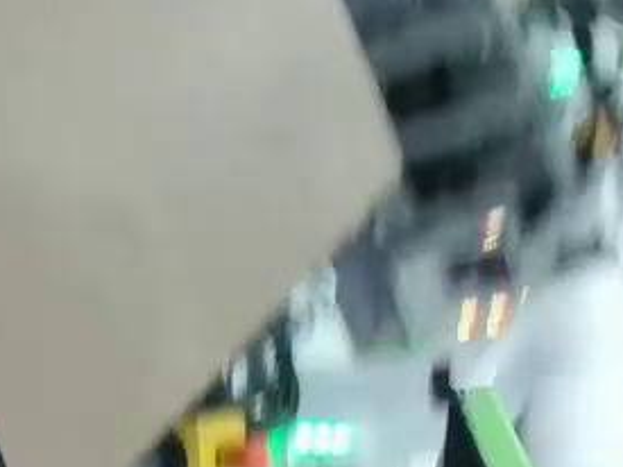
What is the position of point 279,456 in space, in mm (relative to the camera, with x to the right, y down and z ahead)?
(-33, 260, 931)

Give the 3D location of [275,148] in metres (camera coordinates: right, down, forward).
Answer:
(-0.036, -0.085, 0.816)

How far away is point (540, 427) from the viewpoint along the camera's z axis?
30.42 inches

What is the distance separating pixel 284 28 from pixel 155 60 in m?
0.234

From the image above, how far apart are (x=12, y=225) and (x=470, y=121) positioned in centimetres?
226.5

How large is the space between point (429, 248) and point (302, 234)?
222.4 centimetres

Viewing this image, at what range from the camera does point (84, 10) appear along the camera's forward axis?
0.617 m

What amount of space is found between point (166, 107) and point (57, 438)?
0.296 meters

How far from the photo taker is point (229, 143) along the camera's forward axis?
753 mm

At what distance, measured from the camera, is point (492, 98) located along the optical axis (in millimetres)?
2885

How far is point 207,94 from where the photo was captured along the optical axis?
734mm

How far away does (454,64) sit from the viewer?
3.017 metres

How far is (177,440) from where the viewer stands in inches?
32.09

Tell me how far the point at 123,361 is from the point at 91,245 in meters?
0.090

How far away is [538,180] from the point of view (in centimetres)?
287.6

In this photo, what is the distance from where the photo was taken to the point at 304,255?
0.825 meters

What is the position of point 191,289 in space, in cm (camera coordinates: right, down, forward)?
(-9.9, 4.6, 67.2)
